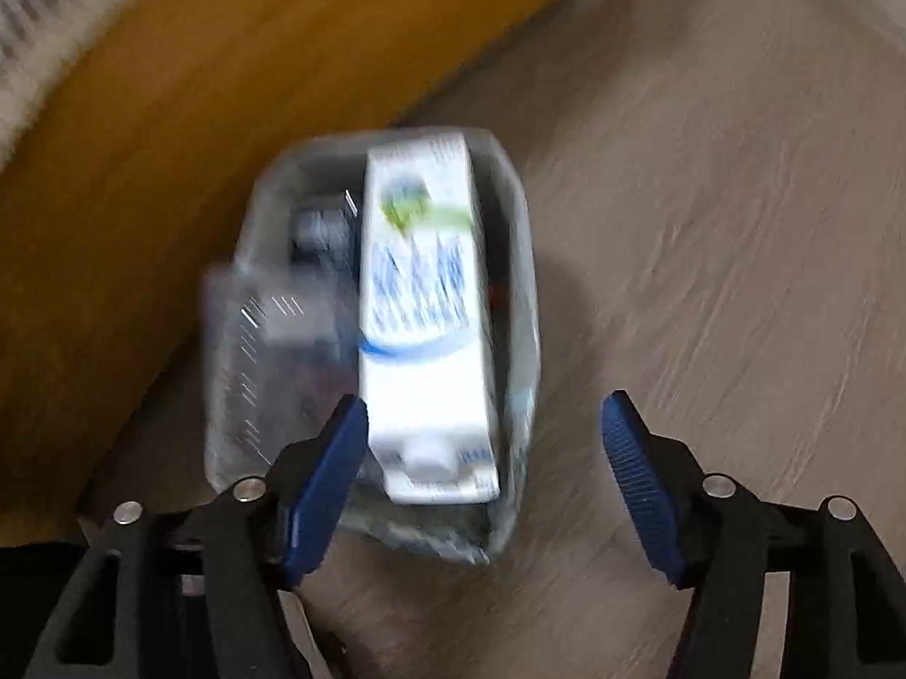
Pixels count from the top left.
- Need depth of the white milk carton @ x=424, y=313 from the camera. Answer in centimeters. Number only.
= 27.8
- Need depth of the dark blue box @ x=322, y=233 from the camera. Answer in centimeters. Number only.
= 38.1
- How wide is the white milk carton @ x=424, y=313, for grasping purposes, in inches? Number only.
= 3.3
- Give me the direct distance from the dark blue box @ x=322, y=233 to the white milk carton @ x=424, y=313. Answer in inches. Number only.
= 6.4
